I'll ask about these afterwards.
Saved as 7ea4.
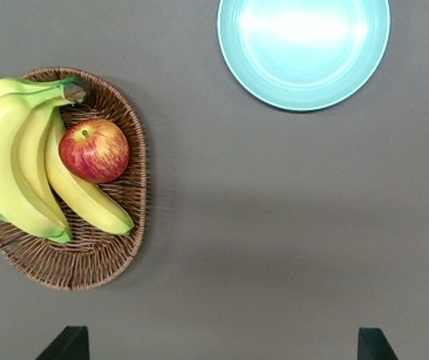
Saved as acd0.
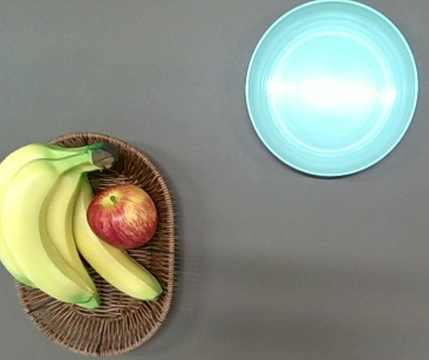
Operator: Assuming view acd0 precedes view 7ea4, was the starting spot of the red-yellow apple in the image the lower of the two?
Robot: yes
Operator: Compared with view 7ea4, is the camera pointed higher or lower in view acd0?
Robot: higher
